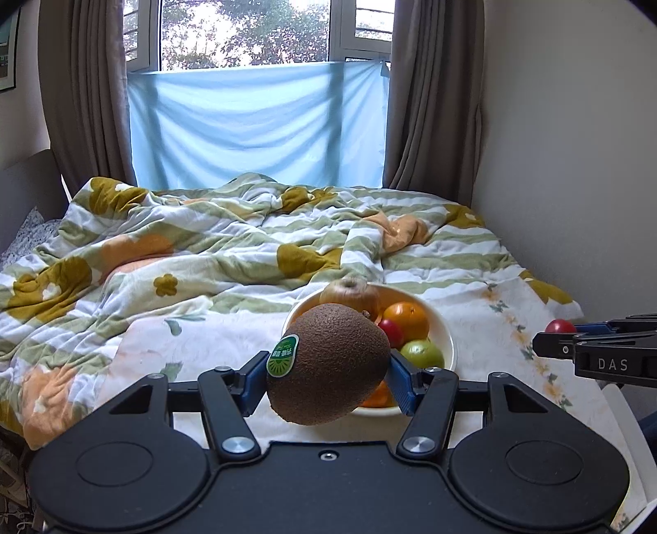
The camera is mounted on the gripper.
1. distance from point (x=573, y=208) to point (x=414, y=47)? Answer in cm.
90.2 centimetres.
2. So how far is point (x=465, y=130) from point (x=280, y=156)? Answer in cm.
90.6 centimetres.
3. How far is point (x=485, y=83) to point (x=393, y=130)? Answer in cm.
51.2 centimetres.
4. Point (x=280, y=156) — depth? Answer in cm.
139.4 centimetres.
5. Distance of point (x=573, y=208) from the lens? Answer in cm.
72.0 centimetres.
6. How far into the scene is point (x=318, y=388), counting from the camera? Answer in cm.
11.0 centimetres.
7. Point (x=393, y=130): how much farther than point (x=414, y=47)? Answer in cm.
29.4 centimetres.
